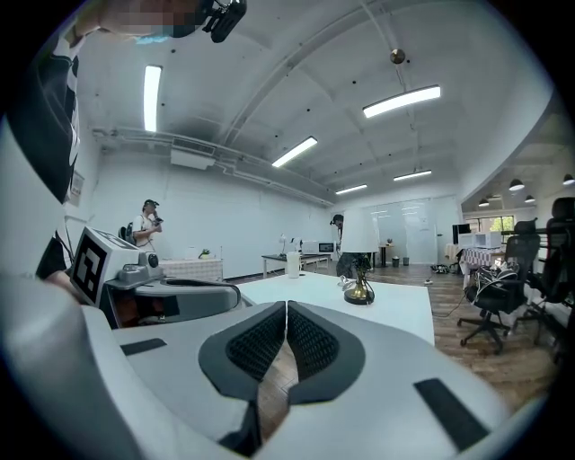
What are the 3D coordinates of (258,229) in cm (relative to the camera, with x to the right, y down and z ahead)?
(-86.7, -8.1, 392.7)

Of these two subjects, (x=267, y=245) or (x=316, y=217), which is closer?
(x=267, y=245)

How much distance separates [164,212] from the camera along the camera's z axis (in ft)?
7.79

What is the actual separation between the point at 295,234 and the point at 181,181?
3799 millimetres

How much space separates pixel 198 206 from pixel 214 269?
74.66 inches

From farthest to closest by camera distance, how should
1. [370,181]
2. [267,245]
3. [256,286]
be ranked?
[370,181], [267,245], [256,286]

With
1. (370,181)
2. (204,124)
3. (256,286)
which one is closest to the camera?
(256,286)

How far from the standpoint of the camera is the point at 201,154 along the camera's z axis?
2.35 m

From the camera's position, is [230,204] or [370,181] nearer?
[230,204]

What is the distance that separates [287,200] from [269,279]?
13.560 feet

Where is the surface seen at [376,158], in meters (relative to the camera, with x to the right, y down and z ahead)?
(2.997, -2.485, 3.750)

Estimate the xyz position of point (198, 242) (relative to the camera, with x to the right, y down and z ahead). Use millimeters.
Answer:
(-2106, 230, 2845)

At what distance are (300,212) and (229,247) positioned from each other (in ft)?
9.57

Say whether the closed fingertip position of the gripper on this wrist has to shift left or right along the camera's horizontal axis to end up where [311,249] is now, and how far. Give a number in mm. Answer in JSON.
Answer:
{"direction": "right", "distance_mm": 444}

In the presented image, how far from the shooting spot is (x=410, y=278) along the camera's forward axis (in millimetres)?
2548

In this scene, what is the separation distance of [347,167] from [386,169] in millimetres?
1565

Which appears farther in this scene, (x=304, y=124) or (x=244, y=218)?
(x=244, y=218)

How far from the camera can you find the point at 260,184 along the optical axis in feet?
13.34

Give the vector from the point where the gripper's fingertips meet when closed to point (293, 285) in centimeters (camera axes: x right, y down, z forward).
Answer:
(4.0, 26.5, 67.6)

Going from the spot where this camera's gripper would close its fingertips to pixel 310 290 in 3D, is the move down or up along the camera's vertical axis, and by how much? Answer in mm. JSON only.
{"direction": "down", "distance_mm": 261}

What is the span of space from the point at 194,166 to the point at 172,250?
6.516 feet

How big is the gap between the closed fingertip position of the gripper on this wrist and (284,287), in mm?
695

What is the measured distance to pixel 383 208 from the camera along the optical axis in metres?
4.60

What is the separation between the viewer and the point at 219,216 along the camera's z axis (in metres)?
3.21

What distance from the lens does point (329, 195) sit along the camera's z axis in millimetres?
6155

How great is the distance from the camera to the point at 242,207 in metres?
3.63

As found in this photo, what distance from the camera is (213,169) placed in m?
3.12
